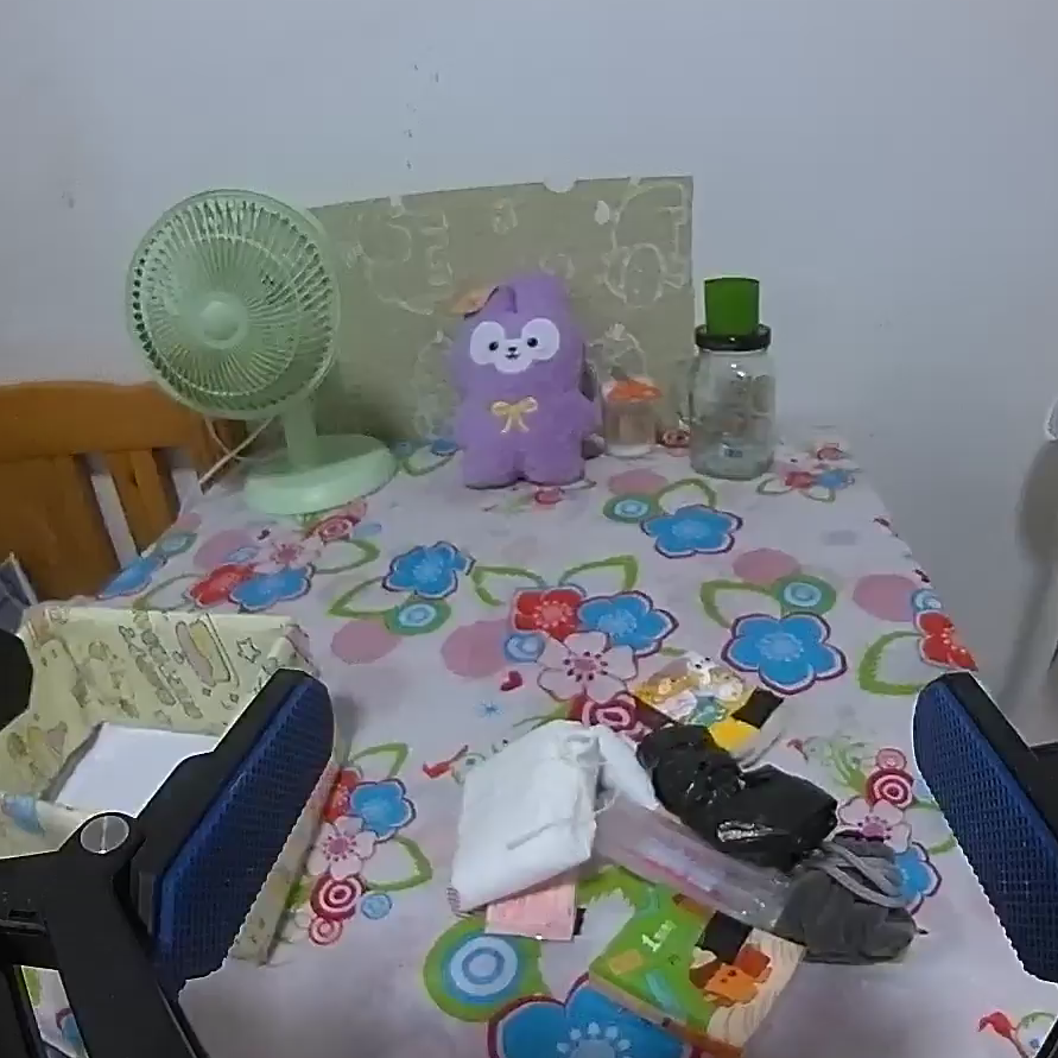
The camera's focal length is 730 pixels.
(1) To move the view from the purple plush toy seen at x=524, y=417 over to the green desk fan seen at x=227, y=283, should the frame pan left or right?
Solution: left
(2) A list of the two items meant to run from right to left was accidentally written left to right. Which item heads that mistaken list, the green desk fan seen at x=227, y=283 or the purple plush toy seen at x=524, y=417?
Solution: the green desk fan
